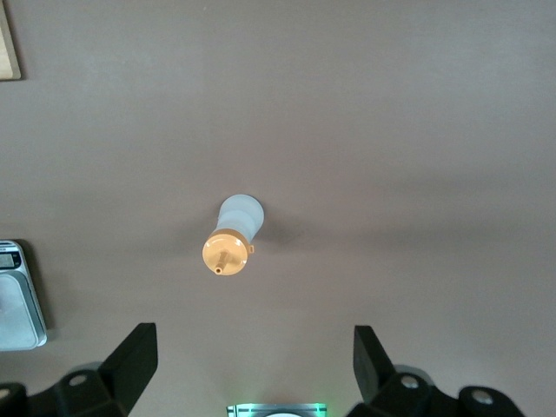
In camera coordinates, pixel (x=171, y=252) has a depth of 57 centimeters.
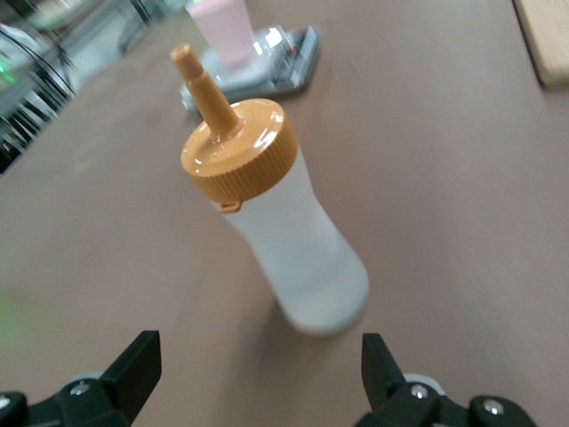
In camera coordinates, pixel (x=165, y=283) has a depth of 34 centimeters.
